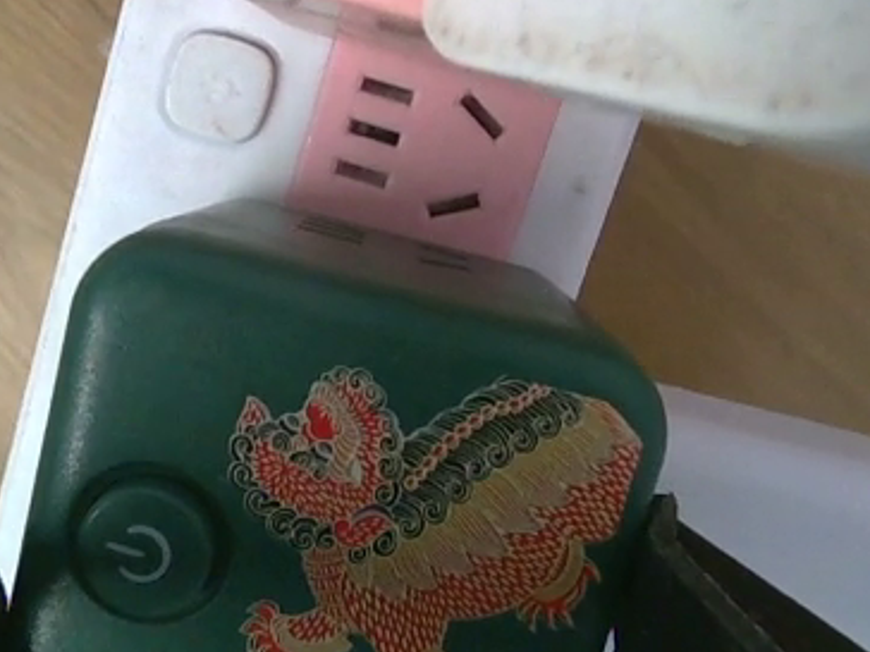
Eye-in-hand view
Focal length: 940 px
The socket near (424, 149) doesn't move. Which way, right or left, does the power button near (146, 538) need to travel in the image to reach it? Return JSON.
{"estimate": "right"}
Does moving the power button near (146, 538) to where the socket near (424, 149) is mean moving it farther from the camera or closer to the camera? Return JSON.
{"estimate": "farther"}
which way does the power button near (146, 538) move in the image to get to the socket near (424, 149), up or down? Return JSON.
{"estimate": "up"}
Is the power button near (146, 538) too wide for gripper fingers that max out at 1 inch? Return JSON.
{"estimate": false}
